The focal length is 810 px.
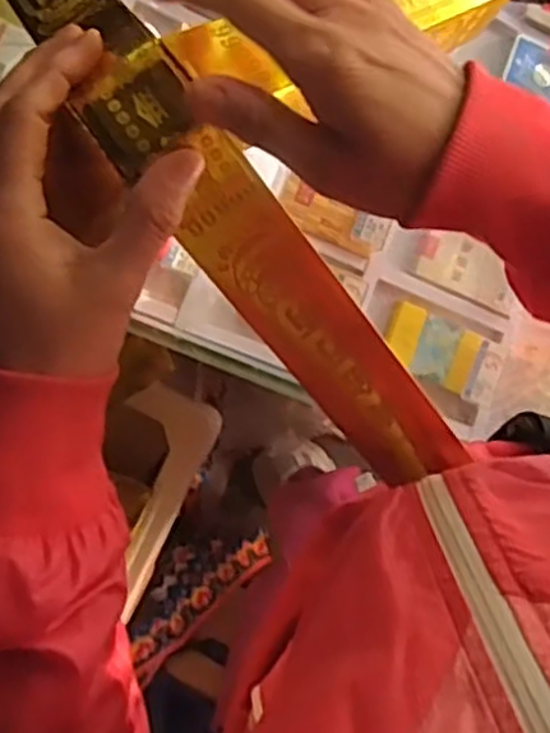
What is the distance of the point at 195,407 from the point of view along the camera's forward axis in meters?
0.983

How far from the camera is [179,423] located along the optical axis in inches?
37.25

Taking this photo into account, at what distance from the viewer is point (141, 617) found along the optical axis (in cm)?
109.5

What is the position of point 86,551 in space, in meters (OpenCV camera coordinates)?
(-0.070, 0.065, 0.326)

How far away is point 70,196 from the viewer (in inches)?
13.01

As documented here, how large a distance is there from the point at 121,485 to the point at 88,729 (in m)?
0.596

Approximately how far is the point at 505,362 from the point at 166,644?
1.991ft

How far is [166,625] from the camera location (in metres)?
1.097

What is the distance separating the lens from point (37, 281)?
0.979 ft

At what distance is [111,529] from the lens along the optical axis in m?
0.341

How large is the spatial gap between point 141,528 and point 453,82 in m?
0.729

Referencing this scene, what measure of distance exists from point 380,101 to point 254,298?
11.3 centimetres

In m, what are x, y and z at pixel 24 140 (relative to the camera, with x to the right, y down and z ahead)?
(-0.093, -0.084, 0.290)

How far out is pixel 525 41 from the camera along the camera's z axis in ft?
2.221

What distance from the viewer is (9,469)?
1.022 ft

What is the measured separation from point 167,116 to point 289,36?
0.206 feet

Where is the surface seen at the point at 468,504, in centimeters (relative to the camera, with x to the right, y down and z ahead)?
(7.3, 4.8, 32.0)

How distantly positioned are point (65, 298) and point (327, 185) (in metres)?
0.105
